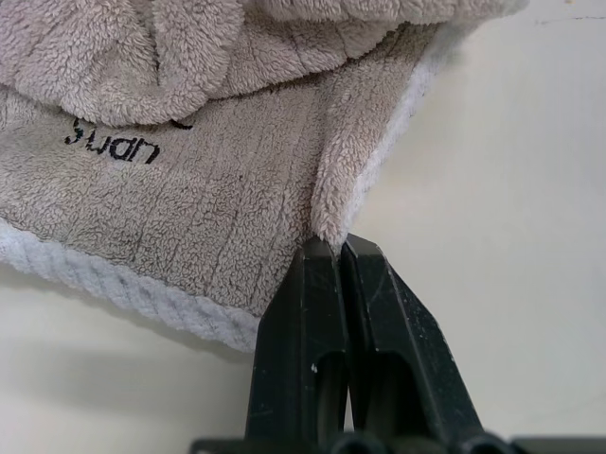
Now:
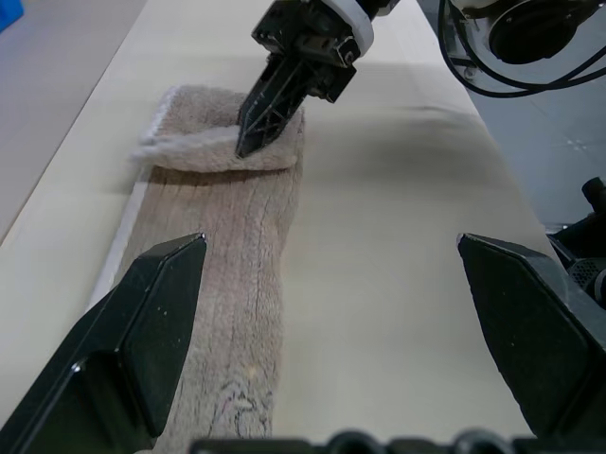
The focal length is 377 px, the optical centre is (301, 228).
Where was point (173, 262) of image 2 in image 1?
on the gripper
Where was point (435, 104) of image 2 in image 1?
out of view
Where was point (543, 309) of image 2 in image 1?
on the gripper
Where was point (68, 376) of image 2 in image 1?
on the gripper
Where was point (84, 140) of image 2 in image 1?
out of view
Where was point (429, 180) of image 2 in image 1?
out of view
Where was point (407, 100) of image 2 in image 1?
out of view
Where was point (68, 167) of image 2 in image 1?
out of view
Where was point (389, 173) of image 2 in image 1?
out of view
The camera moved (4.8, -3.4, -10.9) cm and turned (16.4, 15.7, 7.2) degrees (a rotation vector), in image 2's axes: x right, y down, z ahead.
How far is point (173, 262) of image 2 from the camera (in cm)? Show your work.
Match in image 1: it moves with the camera, so can't triangulate
Depth by eye ≈ 7.8 cm
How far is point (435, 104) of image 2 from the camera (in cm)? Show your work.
Match in image 1: out of view, so can't triangulate
Depth by eye ≈ 37.0 cm
